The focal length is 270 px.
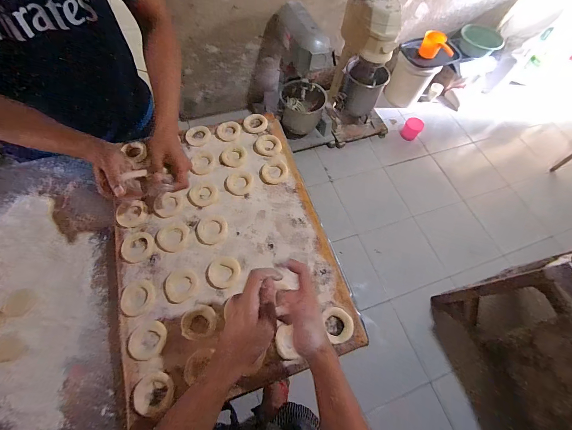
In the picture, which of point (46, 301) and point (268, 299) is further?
point (46, 301)

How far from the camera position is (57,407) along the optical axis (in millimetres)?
462

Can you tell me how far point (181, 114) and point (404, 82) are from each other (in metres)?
1.657

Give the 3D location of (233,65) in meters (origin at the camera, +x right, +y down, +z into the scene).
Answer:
(-0.338, -0.970, 1.707)

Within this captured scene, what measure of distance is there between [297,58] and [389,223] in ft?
4.081

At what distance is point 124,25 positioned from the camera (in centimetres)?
66.9

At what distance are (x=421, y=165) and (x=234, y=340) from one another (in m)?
1.887

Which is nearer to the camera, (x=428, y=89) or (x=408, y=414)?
(x=408, y=414)

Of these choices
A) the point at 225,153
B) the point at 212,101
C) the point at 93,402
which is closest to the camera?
the point at 93,402

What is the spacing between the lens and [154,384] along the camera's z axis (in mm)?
451

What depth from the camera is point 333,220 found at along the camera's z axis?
1.986 m

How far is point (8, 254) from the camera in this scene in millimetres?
531

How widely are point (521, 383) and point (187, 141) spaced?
1652 mm

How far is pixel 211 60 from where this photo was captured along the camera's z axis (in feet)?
5.251

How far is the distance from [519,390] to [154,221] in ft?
5.407

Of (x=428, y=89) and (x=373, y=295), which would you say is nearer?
(x=373, y=295)

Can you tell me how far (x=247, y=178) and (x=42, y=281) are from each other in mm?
459

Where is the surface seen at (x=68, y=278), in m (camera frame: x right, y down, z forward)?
(-0.441, 0.129, 0.543)

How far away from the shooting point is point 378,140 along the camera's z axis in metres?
2.118

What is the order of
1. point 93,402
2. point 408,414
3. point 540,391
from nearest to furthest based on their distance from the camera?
point 93,402
point 540,391
point 408,414

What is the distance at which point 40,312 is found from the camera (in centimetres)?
50.8

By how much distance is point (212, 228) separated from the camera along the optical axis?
0.579 meters

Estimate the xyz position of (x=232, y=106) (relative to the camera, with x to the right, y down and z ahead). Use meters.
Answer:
(-0.387, -0.784, 1.915)
